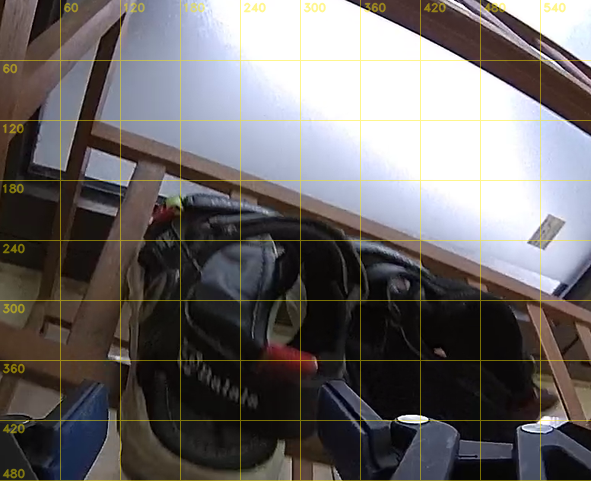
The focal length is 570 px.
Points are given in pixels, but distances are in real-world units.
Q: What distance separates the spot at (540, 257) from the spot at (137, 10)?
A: ~58.9 cm
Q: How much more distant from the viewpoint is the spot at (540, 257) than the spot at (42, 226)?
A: Roughly 18.5 cm.
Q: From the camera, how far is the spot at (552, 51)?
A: It's about 34.2 cm away.
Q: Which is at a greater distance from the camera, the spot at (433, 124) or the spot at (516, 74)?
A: The spot at (433, 124) lies farther out.
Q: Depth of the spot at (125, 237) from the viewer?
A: It's roughly 32.2 cm from the lens.
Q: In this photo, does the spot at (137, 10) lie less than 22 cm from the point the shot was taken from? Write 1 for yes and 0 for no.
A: 0
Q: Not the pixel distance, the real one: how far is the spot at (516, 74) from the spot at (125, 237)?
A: They're about 24.0 cm apart.
